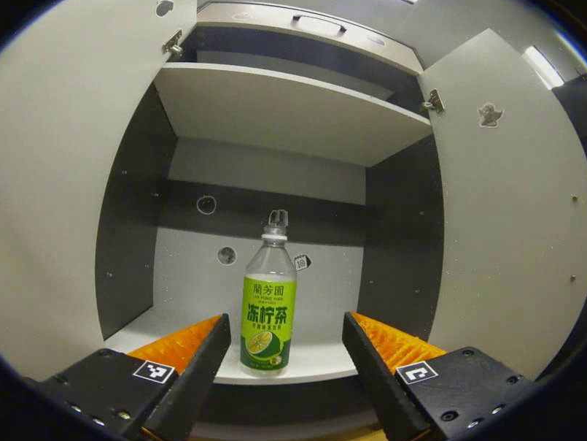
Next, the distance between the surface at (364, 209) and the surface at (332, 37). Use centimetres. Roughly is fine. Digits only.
46
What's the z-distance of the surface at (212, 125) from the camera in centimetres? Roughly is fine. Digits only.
42
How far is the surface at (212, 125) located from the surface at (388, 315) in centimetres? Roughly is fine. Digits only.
56
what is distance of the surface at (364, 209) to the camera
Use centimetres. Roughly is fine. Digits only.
57
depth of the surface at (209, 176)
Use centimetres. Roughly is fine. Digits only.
48
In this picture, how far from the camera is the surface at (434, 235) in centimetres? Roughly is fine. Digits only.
33
